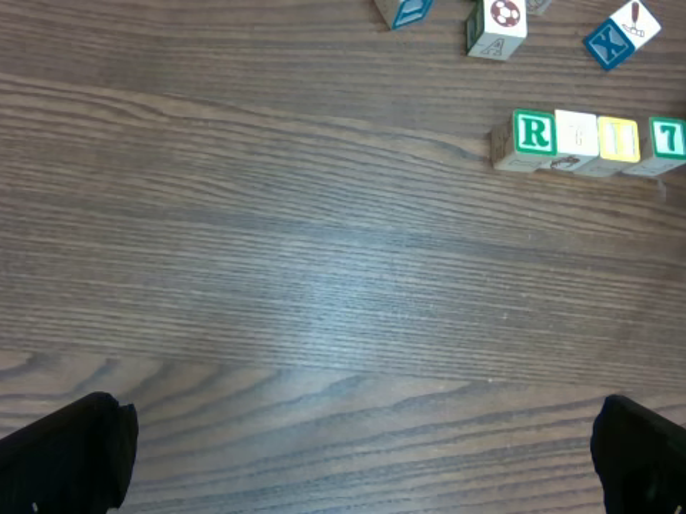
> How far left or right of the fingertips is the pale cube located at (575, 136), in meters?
Something like 0.148m to the right.
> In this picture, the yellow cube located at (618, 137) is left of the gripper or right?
That's right.
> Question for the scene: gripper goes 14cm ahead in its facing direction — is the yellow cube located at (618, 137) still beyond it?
yes
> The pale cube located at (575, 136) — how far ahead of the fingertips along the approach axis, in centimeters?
23.4cm in the pointing direction.
